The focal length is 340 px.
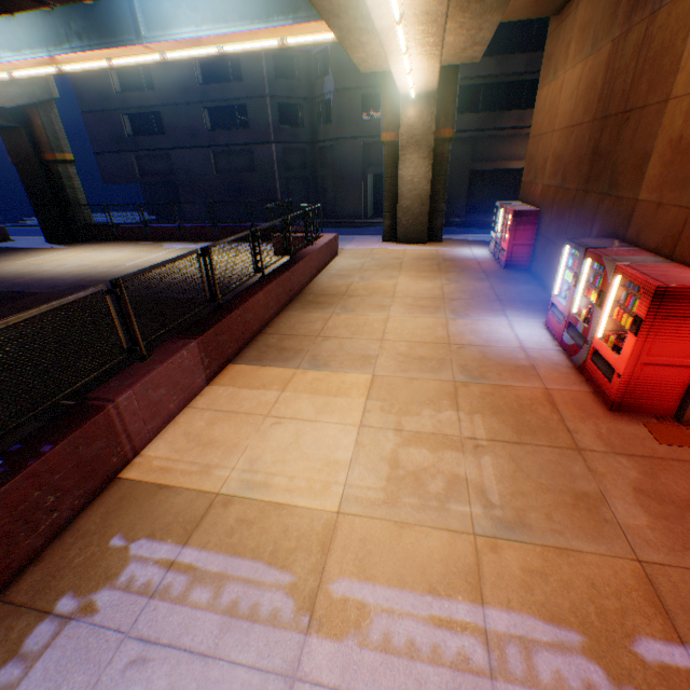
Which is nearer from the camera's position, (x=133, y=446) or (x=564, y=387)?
(x=133, y=446)

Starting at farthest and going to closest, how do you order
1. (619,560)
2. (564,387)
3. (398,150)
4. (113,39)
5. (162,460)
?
(398,150) > (113,39) > (564,387) > (162,460) > (619,560)

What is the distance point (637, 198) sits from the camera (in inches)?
250

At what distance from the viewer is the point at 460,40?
10297 millimetres

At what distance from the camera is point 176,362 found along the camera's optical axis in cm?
556

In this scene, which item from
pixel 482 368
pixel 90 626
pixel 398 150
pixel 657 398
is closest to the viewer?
pixel 90 626

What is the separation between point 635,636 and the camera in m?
2.83

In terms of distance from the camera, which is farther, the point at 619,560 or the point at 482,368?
the point at 482,368

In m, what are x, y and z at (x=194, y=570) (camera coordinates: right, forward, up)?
(-1.50, 3.44, -2.25)

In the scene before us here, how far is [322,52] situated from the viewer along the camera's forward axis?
2491 centimetres

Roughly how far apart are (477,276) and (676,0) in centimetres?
725

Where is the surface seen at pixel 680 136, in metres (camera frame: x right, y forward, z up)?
(5.21, 5.35, 3.24)

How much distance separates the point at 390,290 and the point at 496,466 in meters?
7.38

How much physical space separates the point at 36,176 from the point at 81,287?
13.5 m

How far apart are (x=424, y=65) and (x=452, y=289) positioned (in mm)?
6691

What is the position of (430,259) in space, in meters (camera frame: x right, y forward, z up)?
(3.62, 14.56, 3.62)

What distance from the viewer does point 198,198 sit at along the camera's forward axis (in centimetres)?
3031

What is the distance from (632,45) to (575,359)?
6.33m

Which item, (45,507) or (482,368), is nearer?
(45,507)

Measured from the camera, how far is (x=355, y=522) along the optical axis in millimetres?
3844

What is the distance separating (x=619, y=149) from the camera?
7047 mm

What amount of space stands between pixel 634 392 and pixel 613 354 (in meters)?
0.64

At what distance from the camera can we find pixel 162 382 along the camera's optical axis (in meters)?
5.27
